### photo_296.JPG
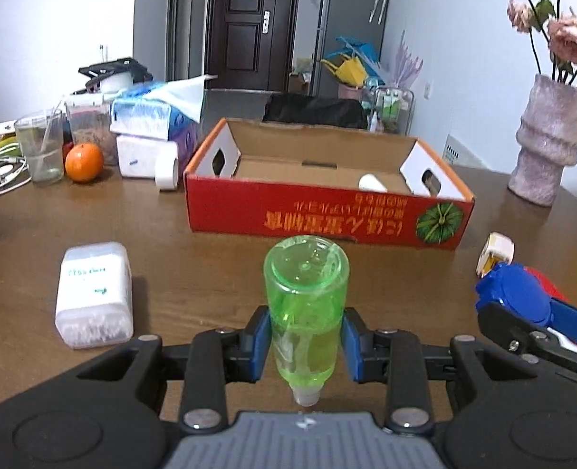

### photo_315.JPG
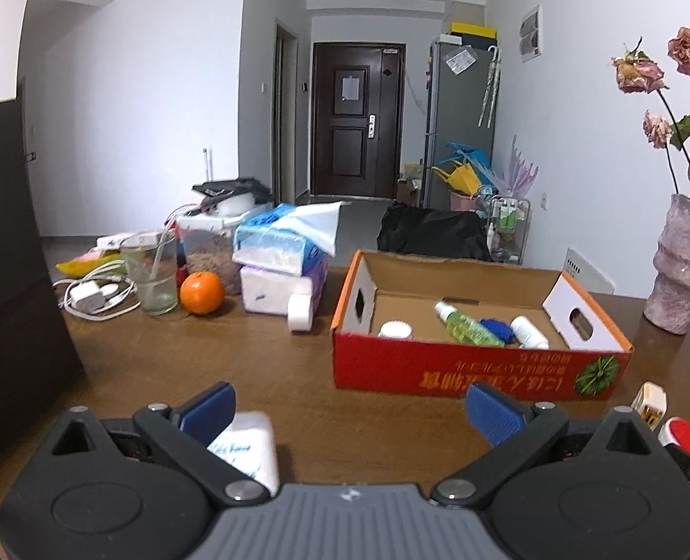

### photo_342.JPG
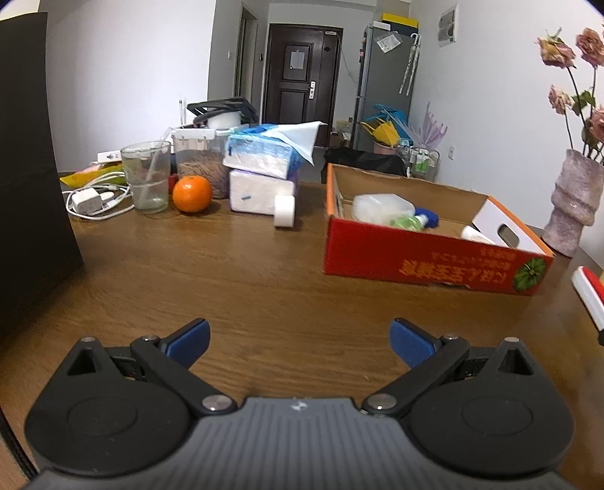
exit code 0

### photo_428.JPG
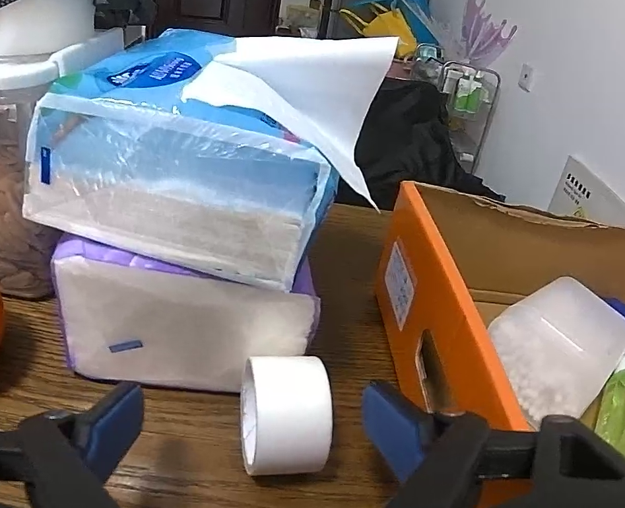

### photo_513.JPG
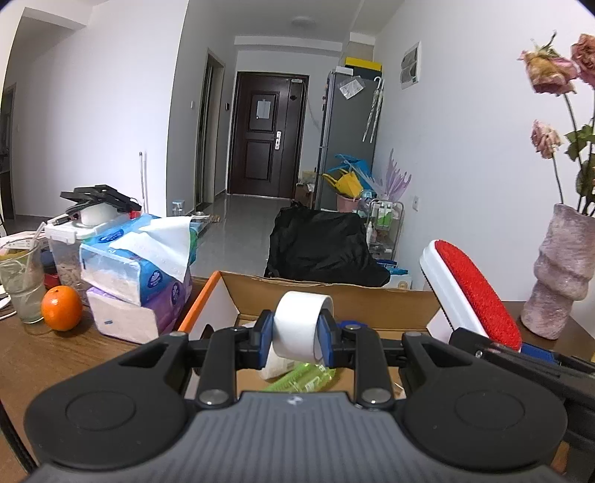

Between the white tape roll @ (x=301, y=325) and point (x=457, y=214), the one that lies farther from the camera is point (x=457, y=214).
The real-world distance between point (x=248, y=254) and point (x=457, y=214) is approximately 1.768 m.
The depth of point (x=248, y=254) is 2.455 m.
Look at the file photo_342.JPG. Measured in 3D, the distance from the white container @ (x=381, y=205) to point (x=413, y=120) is 2.610 m.
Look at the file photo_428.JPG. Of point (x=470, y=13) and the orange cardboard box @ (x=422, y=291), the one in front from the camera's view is the orange cardboard box @ (x=422, y=291).
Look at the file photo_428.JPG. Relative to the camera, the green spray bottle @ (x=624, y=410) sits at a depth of 0.203 m.
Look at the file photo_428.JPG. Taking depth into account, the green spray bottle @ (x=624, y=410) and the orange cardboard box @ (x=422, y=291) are 0.126 m apart.
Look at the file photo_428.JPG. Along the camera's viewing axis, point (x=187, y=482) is 0.166 m out.
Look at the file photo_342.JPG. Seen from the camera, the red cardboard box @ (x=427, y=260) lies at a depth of 0.296 m.
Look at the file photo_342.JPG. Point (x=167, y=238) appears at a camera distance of 0.354 m.
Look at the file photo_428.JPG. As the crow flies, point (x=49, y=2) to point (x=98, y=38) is 0.032 m.
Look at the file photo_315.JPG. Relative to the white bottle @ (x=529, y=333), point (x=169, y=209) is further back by 2.377 m.
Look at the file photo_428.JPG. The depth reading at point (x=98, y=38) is 0.200 m.
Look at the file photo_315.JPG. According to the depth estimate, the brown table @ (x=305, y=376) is 0.381 m from the camera.
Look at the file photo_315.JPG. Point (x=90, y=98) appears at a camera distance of 2.417 m.
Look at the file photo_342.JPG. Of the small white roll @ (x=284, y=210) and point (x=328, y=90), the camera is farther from point (x=328, y=90).
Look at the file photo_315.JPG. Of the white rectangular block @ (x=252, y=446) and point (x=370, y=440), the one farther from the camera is point (x=370, y=440).
